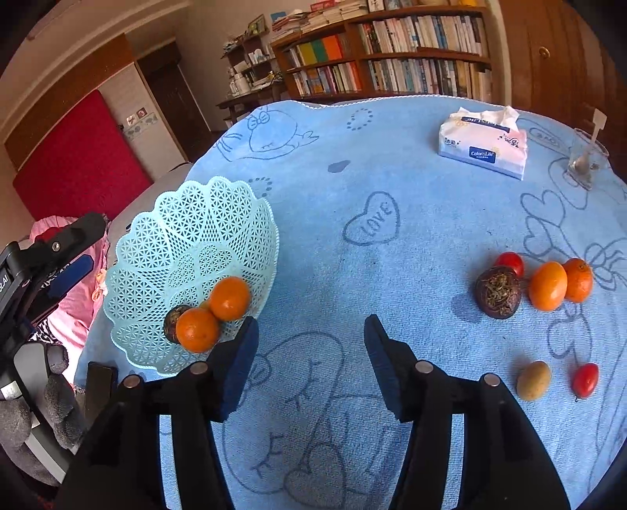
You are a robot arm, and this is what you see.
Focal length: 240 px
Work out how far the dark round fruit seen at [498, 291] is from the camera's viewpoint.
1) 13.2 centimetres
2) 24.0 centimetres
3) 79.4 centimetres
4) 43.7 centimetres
1
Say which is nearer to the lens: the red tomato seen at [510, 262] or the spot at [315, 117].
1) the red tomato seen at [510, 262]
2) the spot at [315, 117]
1
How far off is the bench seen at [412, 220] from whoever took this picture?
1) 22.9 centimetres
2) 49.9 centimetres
1
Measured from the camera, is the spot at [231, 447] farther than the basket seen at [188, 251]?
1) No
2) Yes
1
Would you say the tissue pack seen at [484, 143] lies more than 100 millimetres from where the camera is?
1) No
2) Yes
2
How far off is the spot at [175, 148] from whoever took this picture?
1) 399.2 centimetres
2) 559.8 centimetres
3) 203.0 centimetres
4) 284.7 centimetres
4
